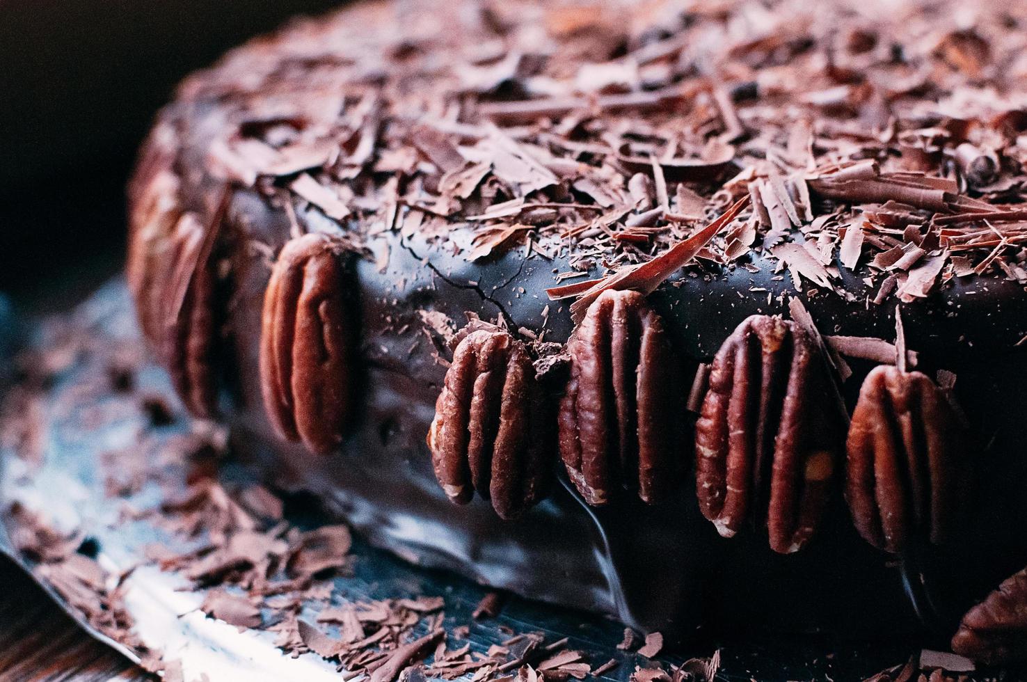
[request] Figure out the length of the chocolate shaving at (x=657, y=264). Give it in cm. Roughly is fine. Format: JSON
[reply] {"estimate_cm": 3}
[request] Can you estimate how wide the pecan half at (x=767, y=435) actually is in cm? Roughly is fine. Format: JSON
[reply] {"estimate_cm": 2}
[request] The pecan half at (x=767, y=435): how long in cm? Roughly is fine. Format: JSON
[reply] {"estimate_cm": 3}
[request] Length of the straight line joining the chocolate shaving at (x=657, y=264) and the pecan half at (x=767, y=435) in cm? Roughly is fine. Format: JSON
[reply] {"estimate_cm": 3}
[request] Estimate the camera's range to the pecan half at (x=767, y=435). Give it in cm. Roughly is fine. Format: JSON
[reply] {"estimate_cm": 20}
